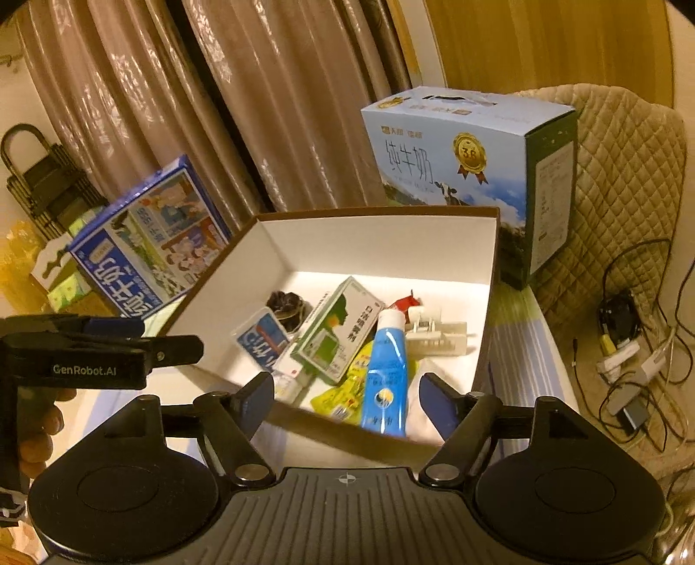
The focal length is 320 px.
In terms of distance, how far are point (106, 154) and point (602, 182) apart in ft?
6.912

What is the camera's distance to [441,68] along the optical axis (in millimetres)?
398

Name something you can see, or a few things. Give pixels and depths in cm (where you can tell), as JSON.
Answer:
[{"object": "quilted chair", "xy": [625, 182]}, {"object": "blue tube", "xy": [384, 377], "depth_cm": 29.9}]

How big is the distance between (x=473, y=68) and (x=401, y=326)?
406 millimetres

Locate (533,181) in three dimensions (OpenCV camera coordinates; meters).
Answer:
(0.182, -0.117, 0.264)

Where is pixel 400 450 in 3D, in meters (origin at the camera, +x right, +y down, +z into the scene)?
(0.037, 0.103, 0.206)

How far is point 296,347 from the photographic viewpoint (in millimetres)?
345

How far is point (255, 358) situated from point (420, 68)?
75.7cm

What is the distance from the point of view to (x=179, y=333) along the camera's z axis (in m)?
0.365

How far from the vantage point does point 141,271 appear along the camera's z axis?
0.530 metres

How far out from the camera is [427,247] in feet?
1.247

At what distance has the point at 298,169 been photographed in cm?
144.5

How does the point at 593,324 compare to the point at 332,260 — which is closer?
the point at 332,260

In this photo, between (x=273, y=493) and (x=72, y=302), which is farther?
(x=72, y=302)

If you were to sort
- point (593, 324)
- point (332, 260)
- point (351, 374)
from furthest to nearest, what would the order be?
point (593, 324) → point (332, 260) → point (351, 374)

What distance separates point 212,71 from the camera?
3.421ft

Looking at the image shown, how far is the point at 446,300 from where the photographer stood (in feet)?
1.297

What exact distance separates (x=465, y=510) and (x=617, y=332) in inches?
29.51
